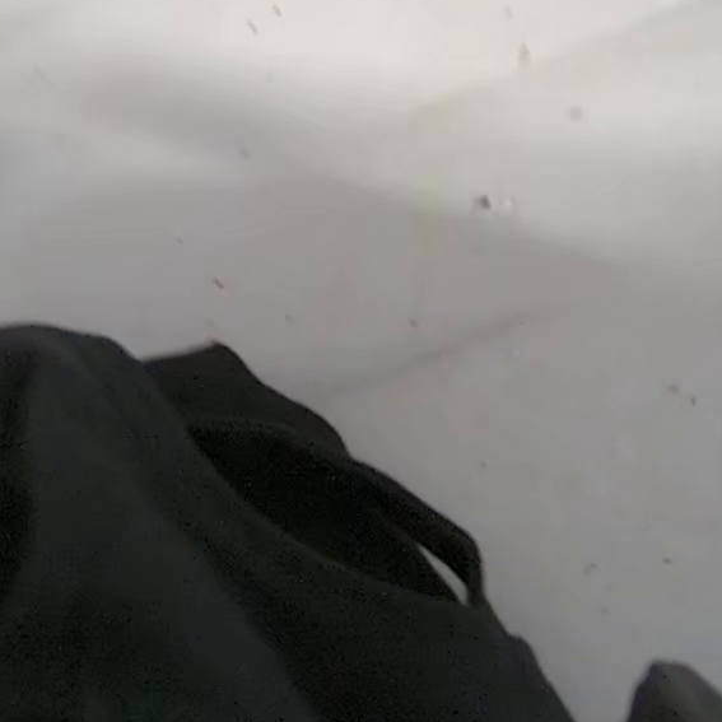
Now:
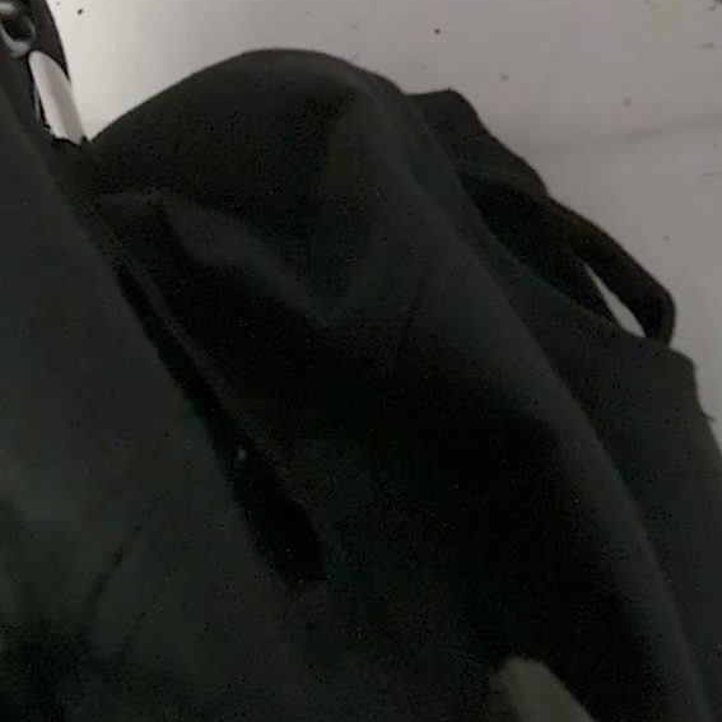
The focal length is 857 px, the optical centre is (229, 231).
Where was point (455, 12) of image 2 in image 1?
[231, 260]
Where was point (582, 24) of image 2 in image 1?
[354, 251]
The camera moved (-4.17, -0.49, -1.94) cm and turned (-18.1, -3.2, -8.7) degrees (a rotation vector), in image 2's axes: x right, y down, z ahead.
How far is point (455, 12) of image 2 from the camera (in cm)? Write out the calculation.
In image 1: (231, 260)
Lens distortion: small, but non-square pixels can throw off triangulation
Depth by eye ≈ 21.8 cm
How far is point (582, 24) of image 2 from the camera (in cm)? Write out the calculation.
In image 1: (354, 251)
Lens distortion: small, but non-square pixels can throw off triangulation
Depth by eye ≈ 20.4 cm
